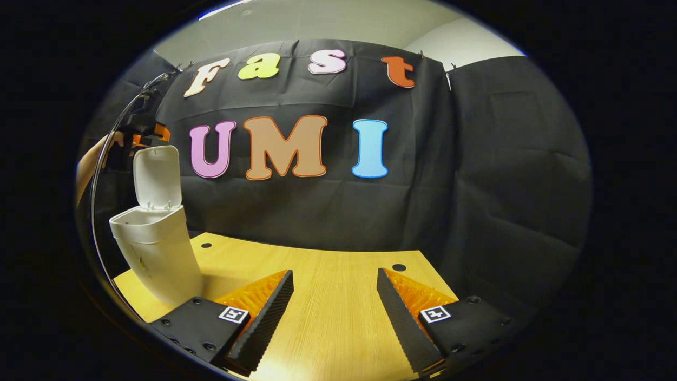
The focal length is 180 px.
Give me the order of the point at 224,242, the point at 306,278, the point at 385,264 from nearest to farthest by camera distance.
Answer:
the point at 306,278
the point at 385,264
the point at 224,242

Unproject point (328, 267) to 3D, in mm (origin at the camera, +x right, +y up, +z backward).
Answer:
(-32, -290, -546)

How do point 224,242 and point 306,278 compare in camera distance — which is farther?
point 224,242

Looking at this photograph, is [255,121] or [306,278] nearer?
[306,278]

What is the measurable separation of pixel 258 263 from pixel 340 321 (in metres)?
0.375

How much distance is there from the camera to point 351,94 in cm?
69.1

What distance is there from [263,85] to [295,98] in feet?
0.712

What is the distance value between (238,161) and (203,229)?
1.573ft

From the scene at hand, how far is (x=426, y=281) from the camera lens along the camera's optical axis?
43.9cm

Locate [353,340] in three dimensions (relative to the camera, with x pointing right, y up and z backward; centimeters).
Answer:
(3.6, -33.3, -23.1)

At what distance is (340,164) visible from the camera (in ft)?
2.377

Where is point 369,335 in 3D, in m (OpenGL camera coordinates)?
(0.070, -0.333, -0.243)

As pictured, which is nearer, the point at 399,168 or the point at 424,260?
the point at 424,260

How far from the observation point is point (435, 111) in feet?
2.312

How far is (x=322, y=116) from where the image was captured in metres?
0.698

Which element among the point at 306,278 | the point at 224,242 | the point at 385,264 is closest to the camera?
the point at 306,278

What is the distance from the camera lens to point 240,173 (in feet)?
2.363

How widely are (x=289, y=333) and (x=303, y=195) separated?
58.6cm

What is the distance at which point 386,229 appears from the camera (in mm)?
760

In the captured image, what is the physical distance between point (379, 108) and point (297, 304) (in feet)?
2.825

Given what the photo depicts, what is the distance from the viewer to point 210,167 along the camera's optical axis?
2.321 feet

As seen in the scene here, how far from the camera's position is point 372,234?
2.494 ft

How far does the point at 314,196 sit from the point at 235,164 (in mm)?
406
